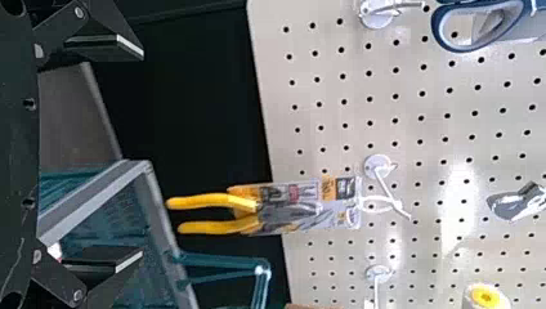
Q: What's the camera's distance to the spot at x=179, y=196 (cm)?
A: 47.4 cm
Q: Check which of the spot at x=504, y=267 and the pliers at x=258, y=209 is farther from the camera.
A: the spot at x=504, y=267
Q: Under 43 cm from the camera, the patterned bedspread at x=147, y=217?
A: not in this picture
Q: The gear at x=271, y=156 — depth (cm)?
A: not in view
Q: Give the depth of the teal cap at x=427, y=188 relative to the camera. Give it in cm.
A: no teal cap in this image
